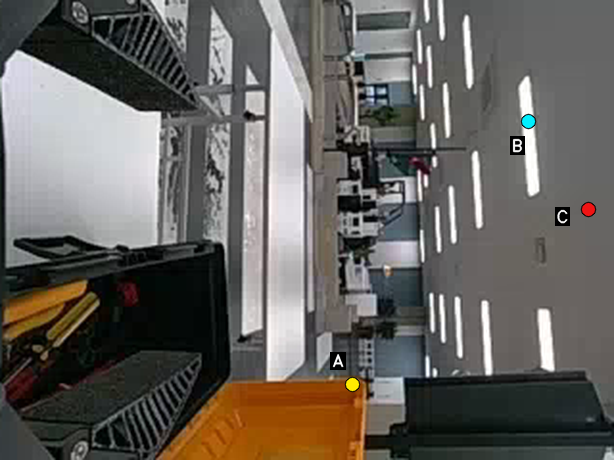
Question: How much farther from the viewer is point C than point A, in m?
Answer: ~2.47 m

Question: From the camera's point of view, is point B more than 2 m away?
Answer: yes

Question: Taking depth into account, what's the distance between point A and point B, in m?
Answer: ~4.35 m

